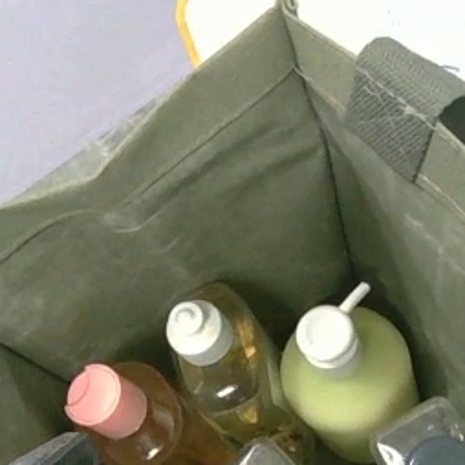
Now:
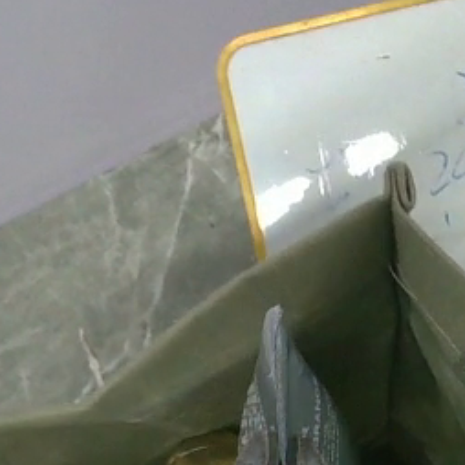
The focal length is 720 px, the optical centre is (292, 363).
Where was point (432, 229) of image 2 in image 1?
hidden
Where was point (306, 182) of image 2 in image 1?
hidden
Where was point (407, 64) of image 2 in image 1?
out of view
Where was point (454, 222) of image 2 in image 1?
hidden
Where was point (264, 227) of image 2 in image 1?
hidden
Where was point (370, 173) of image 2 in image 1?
hidden
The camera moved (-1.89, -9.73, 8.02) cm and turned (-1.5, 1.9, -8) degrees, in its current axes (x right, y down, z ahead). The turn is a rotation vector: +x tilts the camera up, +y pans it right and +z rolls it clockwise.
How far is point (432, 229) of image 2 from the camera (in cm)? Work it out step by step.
Same point in image 1: hidden, so can't triangulate
Depth by eye ≈ 43.1 cm
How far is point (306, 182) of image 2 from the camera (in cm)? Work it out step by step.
Same point in image 1: hidden, so can't triangulate
Depth by eye ≈ 42.6 cm
